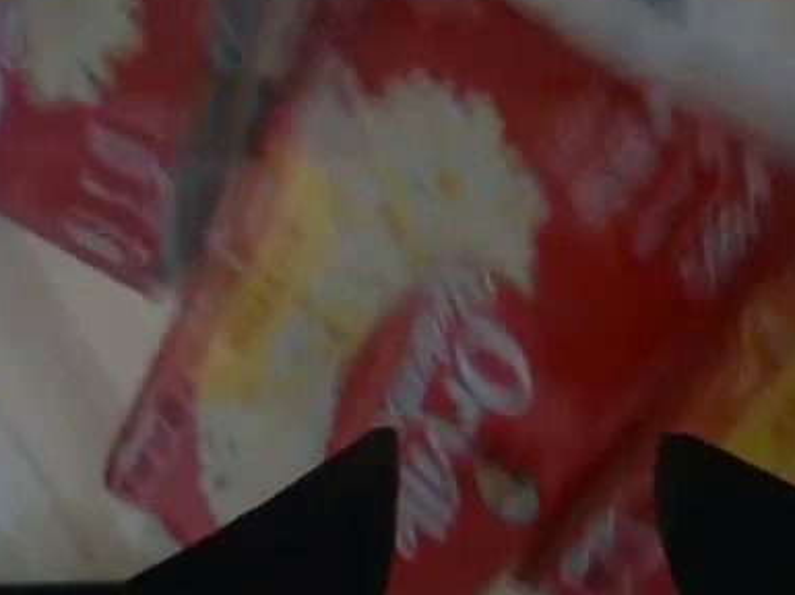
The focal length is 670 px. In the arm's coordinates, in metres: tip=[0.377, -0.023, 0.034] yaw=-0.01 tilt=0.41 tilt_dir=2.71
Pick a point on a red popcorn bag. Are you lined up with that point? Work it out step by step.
Red popcorn bag: at (498, 234)
Spot straight below the gripper: (574, 425)
Error right in the picture ~ -0.016 m
Error up in the picture ~ 0.037 m
Picture right, in the arm's axes = (cos(yaw), sin(yaw)) = (cos(-0.01), sin(-0.01)) = (1.000, -0.010)
Picture up, in the arm's axes = (-sin(yaw), cos(yaw)) = (0.010, 1.000)
Move = error right * picture right + error up * picture up = -0.016 * (1.000, -0.010) + 0.037 * (0.010, 1.000) = (-0.016, 0.037) m
Target = tip + move = (0.377, -0.023) + (-0.016, 0.037) = (0.361, 0.014) m
Distance to move = sqrt((-0.016)**2 + 0.037**2) = 0.040 m
Lined up (within 0.02 m)? 0.040 >= 0.02, so no
